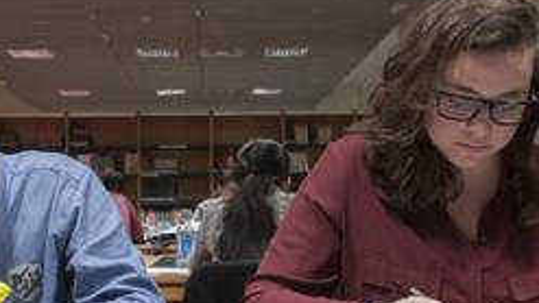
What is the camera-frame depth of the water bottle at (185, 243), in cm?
428.5
